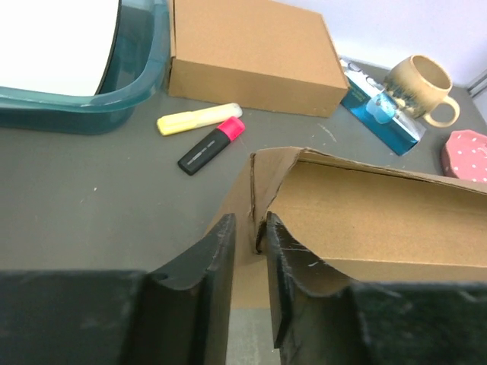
Seen through the back of a slide of this image, which side holds the blue carton near x=367, y=102, left or right?
left
In a list sorted by increasing x-coordinate, would an object exactly at the image centre come before or after the blue carton near x=367, y=102?
before
